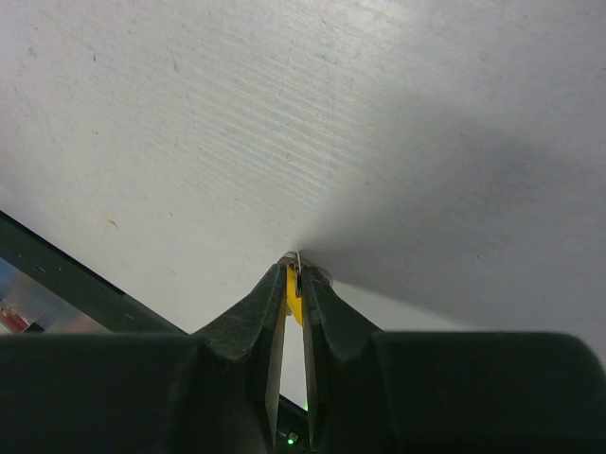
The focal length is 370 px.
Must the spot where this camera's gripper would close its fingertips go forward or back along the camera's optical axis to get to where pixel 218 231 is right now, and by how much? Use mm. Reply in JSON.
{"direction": "forward", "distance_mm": 21}

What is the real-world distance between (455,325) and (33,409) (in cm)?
13.2

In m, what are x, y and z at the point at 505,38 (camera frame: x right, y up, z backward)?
(0.039, 0.036, -0.071)

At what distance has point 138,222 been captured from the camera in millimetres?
204

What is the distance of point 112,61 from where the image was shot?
128 mm

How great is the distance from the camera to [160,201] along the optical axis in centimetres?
17.7

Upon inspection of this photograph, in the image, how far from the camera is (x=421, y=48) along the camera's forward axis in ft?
0.259

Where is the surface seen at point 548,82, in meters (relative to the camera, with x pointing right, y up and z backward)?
(0.049, 0.028, -0.072)

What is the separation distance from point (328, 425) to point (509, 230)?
0.069 metres

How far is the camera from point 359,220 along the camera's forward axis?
12.2 cm

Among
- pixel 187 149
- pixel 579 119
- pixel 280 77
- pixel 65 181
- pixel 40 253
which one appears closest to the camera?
pixel 579 119

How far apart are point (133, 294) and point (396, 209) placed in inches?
10.03

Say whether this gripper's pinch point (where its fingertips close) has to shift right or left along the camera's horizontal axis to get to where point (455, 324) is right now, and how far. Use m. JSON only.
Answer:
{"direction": "right", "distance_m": 0.059}

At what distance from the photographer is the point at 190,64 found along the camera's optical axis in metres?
0.112

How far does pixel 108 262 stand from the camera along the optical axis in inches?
10.86

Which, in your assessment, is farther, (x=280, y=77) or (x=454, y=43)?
(x=280, y=77)

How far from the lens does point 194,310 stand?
0.255 m

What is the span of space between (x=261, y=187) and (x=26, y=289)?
574mm

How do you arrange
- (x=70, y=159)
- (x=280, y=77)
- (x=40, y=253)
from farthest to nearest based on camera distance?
1. (x=40, y=253)
2. (x=70, y=159)
3. (x=280, y=77)

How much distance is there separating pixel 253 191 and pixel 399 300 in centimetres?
6.8

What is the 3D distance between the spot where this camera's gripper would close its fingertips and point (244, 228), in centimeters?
2.8

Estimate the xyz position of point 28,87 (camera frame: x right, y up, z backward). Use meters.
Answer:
(-0.121, 0.062, -0.164)

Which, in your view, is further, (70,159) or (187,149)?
(70,159)

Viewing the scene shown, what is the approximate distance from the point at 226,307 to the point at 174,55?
0.152 metres

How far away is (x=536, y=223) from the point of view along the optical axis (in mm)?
93

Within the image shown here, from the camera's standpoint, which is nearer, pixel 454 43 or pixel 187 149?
pixel 454 43

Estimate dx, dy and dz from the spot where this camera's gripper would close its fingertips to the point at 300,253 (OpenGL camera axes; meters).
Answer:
(0.003, 0.008, -0.001)
